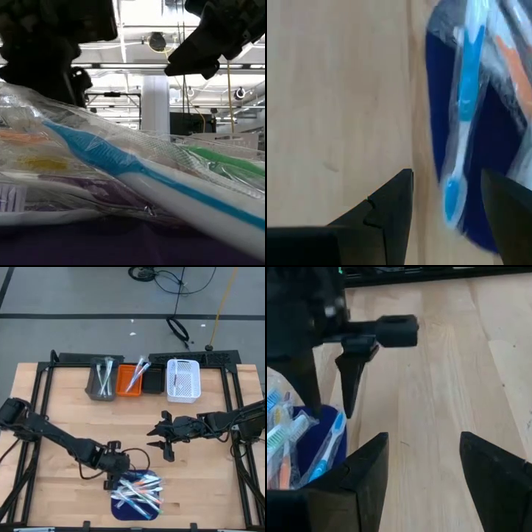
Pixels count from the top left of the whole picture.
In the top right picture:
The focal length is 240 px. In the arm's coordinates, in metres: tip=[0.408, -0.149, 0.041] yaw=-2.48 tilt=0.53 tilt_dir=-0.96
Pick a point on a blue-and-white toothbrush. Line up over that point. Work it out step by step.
Blue-and-white toothbrush: at (462, 110)
Going straight down, the gripper lands at: (437, 176)
Gap right in the picture ≈ 0.016 m
Gap up in the picture ≈ 0.041 m
Picture right, in the arm's axes = (cos(yaw), sin(yaw)) = (cos(-2.48), sin(-2.48)) = (-0.789, -0.614)
Picture up, in the arm's axes = (-sin(yaw), cos(yaw)) = (0.614, -0.789)
Move = gap right × picture right + gap up × picture up = 0.016 × (-0.789, -0.614) + 0.041 × (0.614, -0.789) = (0.013, -0.042) m
Goal = tip + move = (0.408, -0.149) + (0.013, -0.042) = (0.421, -0.191) m
Distance to move = √(0.013² + (-0.042)²) = 0.044 m
Lined up before the move (within 0.02 m)? 0.044 ≥ 0.02, so no
